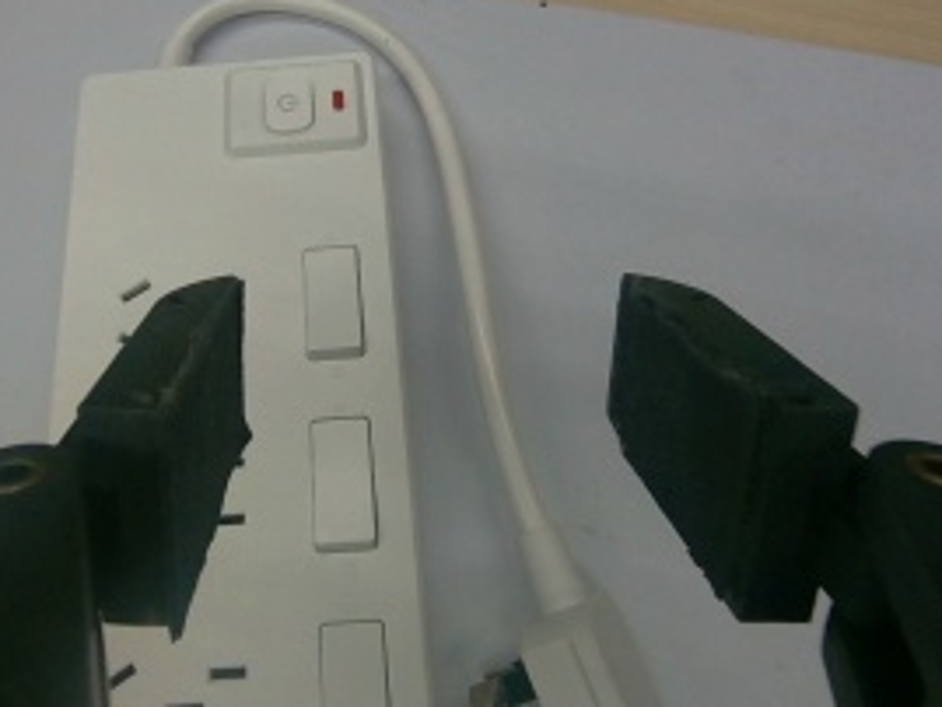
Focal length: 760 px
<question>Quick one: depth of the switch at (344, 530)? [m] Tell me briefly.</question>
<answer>Close to 0.166 m.</answer>
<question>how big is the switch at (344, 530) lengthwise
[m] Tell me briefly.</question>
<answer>Roughly 0.028 m.</answer>
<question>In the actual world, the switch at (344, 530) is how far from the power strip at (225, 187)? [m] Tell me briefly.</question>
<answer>Roughly 0.093 m in a straight line.</answer>
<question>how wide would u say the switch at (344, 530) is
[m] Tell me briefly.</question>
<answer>About 0.013 m, judging by the image.</answer>
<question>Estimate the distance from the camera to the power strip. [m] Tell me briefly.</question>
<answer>Approximately 0.202 m.</answer>
